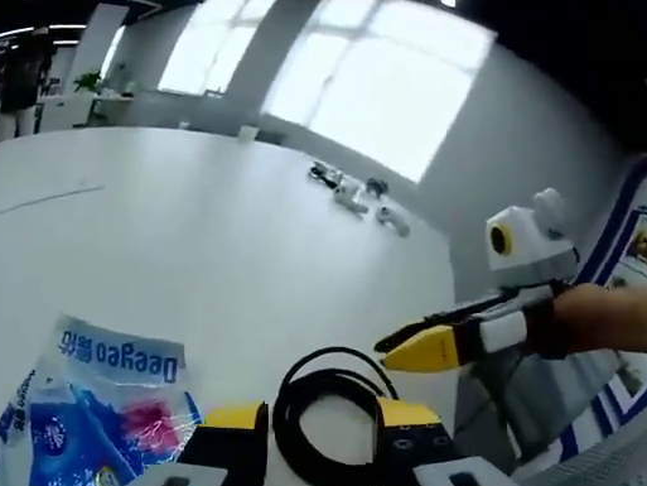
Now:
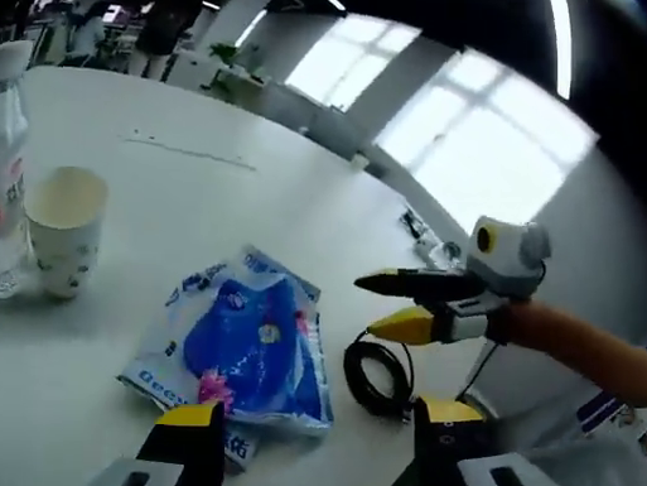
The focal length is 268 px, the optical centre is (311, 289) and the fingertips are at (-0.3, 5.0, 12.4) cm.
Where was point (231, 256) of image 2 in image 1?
[45, 349]
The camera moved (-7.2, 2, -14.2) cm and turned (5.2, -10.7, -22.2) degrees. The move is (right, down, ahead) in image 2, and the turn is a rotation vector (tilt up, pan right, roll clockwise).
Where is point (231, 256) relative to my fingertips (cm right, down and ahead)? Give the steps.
Same point in image 1: (45, 349)
Lens distortion: too large to triangulate
Depth by eye ≈ 27.9 cm
Right of the camera ≈ -8.6 cm
Down from the camera ≈ -3.5 cm
From the fingertips = (right, down, depth) − fingertips = (-8.6, -3.5, 27.9) − (-0.3, 5.0, 12.4) = (-8.3, -8.5, 15.5) cm
Is that point where the fingertips would close? no
